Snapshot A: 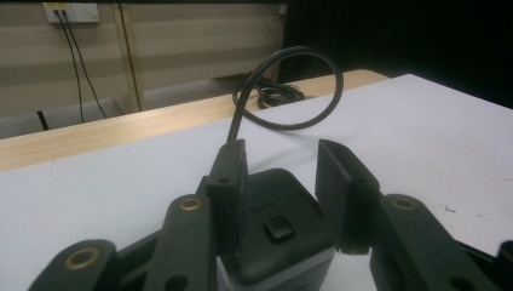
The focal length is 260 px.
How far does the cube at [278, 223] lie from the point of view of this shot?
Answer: Around 125 mm.
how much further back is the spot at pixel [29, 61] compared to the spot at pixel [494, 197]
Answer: Looks like 768 mm.
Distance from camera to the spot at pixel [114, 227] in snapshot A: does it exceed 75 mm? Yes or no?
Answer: Yes.
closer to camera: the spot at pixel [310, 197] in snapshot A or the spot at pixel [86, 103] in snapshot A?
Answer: The spot at pixel [310, 197] in snapshot A is nearer.
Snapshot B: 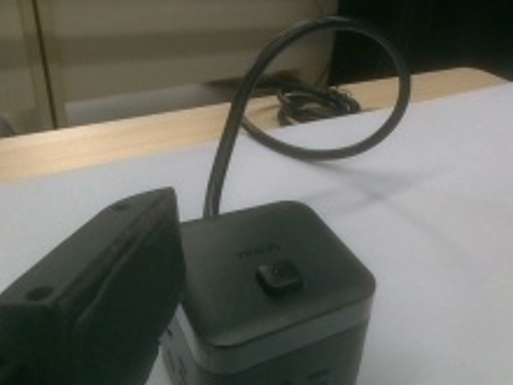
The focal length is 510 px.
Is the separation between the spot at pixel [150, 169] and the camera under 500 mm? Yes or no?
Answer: Yes.
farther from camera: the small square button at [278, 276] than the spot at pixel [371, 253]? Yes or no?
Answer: No.
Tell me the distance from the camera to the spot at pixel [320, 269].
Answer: Depth: 164 mm.
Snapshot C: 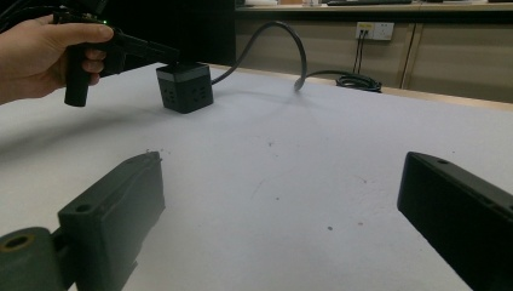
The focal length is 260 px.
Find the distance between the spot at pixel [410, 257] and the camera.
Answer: 159 mm from the camera.
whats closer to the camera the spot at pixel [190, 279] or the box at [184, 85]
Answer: The spot at pixel [190, 279] sits closer.
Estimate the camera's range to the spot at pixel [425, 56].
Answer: Its depth is about 1274 mm.
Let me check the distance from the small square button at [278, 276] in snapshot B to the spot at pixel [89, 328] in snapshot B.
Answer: Around 92 mm, point to point.
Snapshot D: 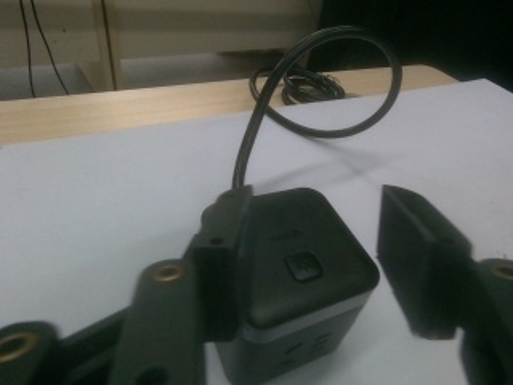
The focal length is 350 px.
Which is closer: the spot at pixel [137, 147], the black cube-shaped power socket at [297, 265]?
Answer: The black cube-shaped power socket at [297, 265] is in front.
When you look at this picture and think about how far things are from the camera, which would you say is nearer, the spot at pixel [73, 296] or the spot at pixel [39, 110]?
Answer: The spot at pixel [73, 296] is the nearer one.
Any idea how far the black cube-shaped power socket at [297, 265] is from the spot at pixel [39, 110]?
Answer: Around 295 mm, point to point.
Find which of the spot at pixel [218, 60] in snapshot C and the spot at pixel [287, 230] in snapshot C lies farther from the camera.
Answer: The spot at pixel [218, 60] in snapshot C.
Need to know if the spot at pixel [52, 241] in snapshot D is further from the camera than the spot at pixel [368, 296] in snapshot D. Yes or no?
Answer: Yes.
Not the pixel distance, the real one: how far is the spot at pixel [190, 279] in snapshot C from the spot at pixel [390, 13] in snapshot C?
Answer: I get 1447 mm.
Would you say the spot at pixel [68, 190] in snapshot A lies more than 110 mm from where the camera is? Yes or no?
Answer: Yes.
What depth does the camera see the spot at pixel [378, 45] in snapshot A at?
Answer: Roughly 1062 mm from the viewpoint.
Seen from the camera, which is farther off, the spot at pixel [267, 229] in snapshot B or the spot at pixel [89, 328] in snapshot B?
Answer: The spot at pixel [267, 229] in snapshot B, it's more distant.
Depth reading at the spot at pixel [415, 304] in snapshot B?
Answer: 231 mm from the camera.
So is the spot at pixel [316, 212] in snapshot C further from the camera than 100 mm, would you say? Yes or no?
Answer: Yes.
